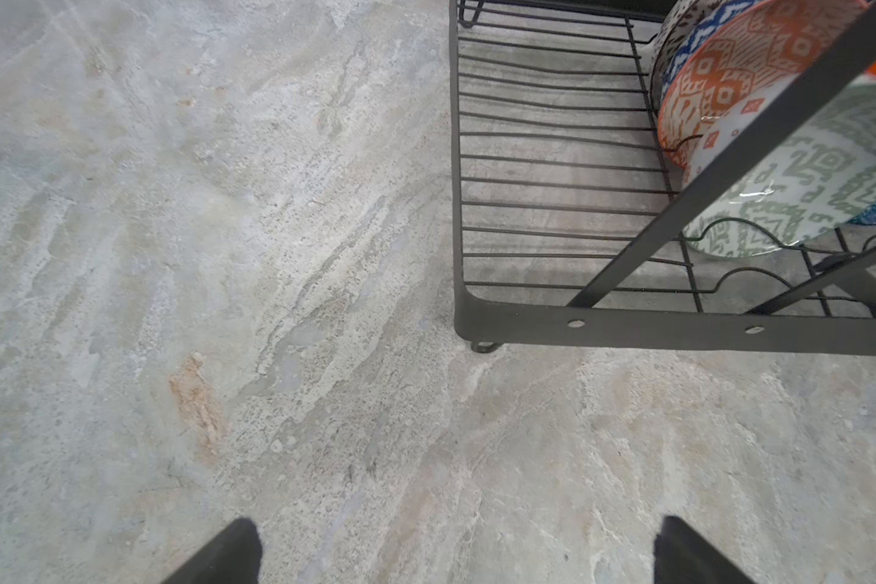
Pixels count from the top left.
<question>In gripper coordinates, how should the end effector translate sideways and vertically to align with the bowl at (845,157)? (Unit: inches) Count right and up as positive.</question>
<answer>9.3, 2.0</answer>
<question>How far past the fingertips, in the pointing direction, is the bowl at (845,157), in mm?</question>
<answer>197</answer>
